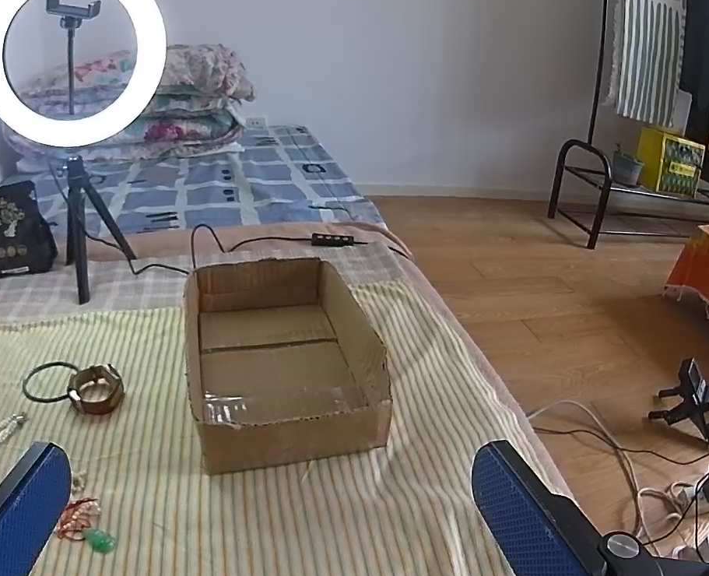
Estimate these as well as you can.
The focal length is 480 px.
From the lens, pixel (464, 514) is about 1.1 feet away.
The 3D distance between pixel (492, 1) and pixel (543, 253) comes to 3.5 feet.
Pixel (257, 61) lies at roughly 5.3 feet from the camera.
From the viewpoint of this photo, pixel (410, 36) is 5.6 feet away.
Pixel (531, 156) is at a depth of 6.9 feet.
